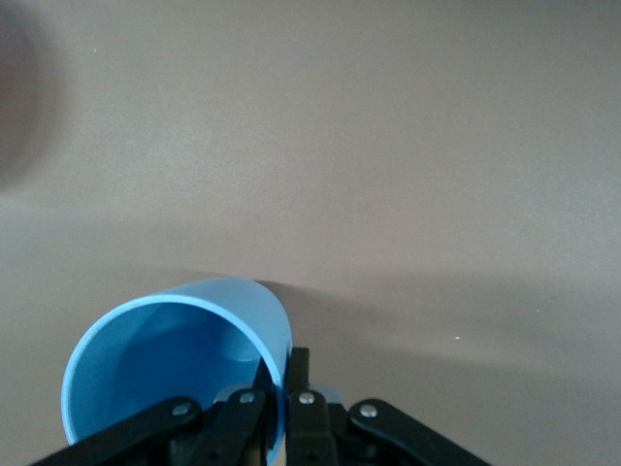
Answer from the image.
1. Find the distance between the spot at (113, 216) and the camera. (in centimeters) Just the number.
24.0
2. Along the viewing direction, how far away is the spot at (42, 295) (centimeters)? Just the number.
24.7
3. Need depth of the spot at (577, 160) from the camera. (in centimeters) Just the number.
21.5
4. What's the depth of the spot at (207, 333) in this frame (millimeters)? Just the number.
218
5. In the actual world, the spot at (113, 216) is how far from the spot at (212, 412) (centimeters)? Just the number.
17.1
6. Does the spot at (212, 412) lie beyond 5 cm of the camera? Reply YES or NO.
YES.
